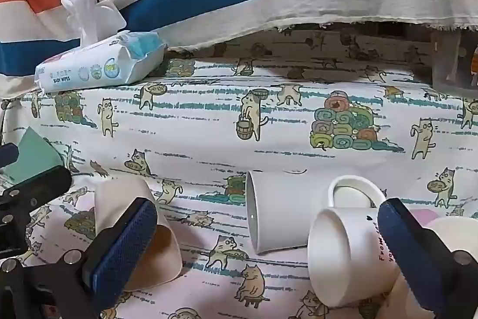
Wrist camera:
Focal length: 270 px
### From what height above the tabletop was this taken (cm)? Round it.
19 cm.

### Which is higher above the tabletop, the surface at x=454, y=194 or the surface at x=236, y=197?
The surface at x=454, y=194.

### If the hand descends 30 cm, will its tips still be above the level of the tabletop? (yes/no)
No.

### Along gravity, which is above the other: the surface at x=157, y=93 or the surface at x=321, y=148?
The surface at x=157, y=93.

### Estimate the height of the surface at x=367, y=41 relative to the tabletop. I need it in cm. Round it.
20 cm.

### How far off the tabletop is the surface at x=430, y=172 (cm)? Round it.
5 cm.

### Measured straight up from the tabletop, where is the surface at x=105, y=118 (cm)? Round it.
11 cm.

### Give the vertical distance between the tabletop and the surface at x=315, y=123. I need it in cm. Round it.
11 cm.

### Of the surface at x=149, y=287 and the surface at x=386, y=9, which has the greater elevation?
The surface at x=386, y=9.

